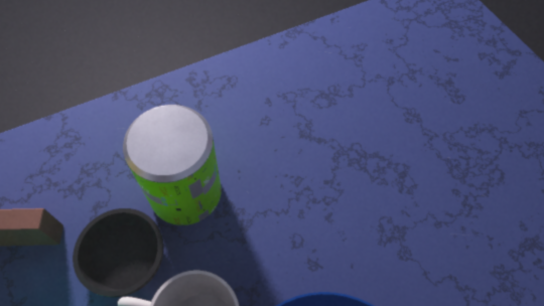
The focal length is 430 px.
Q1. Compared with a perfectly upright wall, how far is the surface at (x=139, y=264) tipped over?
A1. 90 deg

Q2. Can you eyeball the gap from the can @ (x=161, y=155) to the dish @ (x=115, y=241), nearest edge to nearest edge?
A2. 8 mm

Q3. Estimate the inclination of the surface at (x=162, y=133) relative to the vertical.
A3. 90 deg

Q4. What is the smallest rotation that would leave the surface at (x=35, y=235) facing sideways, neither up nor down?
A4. 0 deg

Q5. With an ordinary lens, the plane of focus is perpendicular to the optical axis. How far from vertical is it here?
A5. 61 deg

